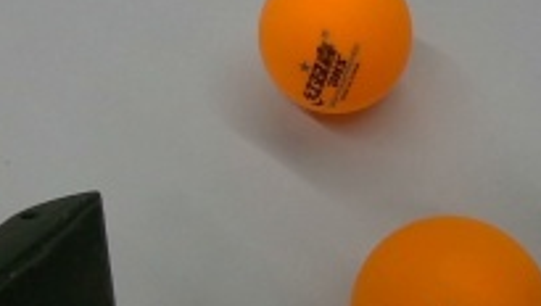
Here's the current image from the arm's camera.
Query: farther from camera: pixel (312, 220) or pixel (164, 19)?
Result: pixel (164, 19)
Query: Pixel (307, 19) is it farther from camera than pixel (262, 98)? (Y/N)
Result: N
Query: Need depth of pixel (233, 154) from the camera. Report lengths in cm.
Result: roughly 16cm
